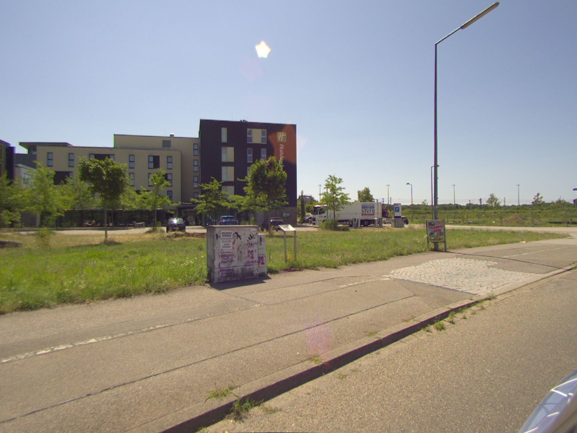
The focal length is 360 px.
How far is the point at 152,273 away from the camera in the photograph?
8001mm

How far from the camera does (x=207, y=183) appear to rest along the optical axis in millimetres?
55222

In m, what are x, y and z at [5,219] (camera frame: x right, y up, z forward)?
(-49.88, -0.43, 61.23)

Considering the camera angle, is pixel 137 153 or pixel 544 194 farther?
pixel 544 194

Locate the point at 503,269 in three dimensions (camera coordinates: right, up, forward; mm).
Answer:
(5770, -1372, 9858)

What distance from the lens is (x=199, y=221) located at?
5577 cm

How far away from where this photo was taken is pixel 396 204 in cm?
4669

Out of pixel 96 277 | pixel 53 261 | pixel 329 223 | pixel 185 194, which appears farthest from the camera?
pixel 185 194

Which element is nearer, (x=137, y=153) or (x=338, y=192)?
(x=338, y=192)

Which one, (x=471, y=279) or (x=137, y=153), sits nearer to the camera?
(x=471, y=279)

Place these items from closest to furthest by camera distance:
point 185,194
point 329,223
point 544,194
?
point 329,223
point 185,194
point 544,194

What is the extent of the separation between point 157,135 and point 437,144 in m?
60.1

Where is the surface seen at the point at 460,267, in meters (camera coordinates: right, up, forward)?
(4.72, -1.34, 10.04)

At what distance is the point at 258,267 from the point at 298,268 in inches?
54.9

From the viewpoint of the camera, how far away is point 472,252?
1358cm

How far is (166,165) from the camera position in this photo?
63.0 m

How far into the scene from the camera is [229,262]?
7.42 metres

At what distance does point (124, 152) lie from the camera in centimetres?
6105

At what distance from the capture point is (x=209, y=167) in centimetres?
5533

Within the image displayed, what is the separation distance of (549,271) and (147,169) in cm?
6195

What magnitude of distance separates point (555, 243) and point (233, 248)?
1715 cm

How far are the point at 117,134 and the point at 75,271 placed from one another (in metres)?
62.5

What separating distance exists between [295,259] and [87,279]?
16.2ft
